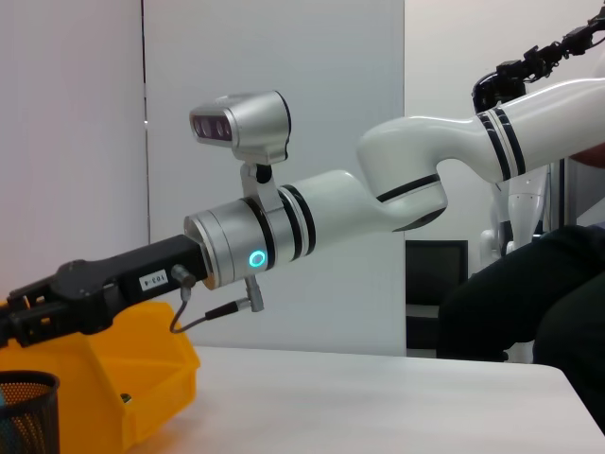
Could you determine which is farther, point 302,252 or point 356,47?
point 356,47

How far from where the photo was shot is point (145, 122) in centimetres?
88.7

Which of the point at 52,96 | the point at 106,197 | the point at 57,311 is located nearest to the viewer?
the point at 57,311

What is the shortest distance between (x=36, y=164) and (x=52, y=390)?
372 mm

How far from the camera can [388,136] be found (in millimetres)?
507

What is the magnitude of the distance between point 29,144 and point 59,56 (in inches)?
4.82

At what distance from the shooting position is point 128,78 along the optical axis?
841 millimetres

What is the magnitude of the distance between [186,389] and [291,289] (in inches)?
12.57

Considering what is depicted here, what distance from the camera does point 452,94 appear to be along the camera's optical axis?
2.491 metres

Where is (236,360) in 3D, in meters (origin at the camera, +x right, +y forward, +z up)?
(-0.082, 0.793, -0.181)

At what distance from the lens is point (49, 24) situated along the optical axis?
2.221 feet

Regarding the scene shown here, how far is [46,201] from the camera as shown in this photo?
2.218 feet

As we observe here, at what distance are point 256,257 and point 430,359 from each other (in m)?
0.419

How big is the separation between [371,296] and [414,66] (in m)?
1.929

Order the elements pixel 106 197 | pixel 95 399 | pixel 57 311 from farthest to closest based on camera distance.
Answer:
pixel 106 197 → pixel 95 399 → pixel 57 311

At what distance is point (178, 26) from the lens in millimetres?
866

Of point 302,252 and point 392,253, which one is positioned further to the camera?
point 392,253

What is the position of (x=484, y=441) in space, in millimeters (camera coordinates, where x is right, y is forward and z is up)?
(168, 520, -189)

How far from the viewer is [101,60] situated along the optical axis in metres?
0.778

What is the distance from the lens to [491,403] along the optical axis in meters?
0.614

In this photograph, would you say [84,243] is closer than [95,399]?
No

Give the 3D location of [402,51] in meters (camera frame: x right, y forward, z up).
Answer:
(0.145, 0.793, 0.244)

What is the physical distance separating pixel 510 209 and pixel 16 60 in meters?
1.505
